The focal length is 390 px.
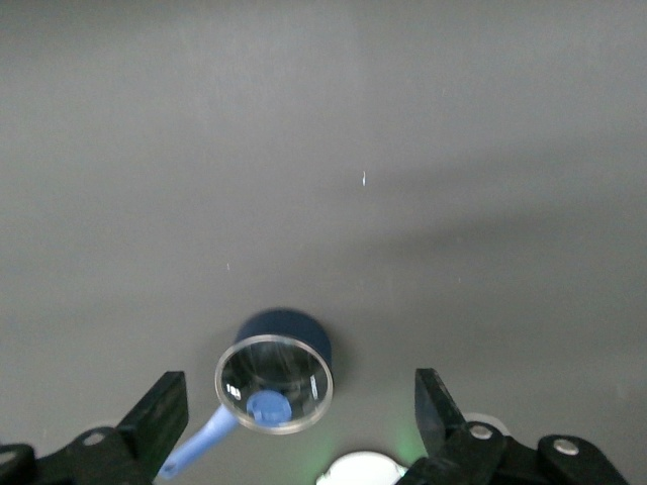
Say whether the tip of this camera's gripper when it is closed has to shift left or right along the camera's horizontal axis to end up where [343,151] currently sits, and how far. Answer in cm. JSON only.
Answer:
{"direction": "right", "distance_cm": 3.2}

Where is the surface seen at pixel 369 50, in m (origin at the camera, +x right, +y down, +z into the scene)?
(0.052, -0.242, 0.478)

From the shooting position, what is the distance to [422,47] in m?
0.48

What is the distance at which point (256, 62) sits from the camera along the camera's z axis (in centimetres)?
48.7

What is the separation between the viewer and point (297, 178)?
0.54 metres

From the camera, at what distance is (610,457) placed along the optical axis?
698 millimetres

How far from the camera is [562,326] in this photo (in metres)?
0.61

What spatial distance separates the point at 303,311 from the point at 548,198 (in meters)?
0.39

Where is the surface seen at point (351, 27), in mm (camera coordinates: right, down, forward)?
(30, -265, 470)

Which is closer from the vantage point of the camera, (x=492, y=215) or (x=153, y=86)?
(x=153, y=86)

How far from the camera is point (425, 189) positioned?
21.24 inches

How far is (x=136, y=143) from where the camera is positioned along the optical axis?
528 mm

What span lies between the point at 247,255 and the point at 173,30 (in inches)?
12.02

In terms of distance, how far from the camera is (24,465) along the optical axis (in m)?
0.10

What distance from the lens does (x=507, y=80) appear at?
0.49 metres

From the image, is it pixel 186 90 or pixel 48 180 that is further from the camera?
pixel 48 180

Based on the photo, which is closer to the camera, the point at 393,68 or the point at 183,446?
the point at 393,68

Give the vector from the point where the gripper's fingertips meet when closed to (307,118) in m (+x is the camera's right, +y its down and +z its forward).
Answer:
(-0.014, -0.229, 0.345)

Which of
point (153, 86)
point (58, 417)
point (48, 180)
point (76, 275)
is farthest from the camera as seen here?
point (58, 417)

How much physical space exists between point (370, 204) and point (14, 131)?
1.622 ft

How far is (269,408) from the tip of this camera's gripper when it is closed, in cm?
39.5

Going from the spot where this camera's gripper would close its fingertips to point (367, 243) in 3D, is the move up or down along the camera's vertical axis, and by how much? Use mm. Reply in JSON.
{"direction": "up", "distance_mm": 68}

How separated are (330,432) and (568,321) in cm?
44.1

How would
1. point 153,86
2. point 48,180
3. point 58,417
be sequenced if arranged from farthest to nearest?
point 58,417, point 48,180, point 153,86

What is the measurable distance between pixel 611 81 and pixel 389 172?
29.2 cm

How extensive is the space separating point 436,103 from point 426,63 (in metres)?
0.05

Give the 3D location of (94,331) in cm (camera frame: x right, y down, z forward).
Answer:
(-38.2, 14.0, 63.9)
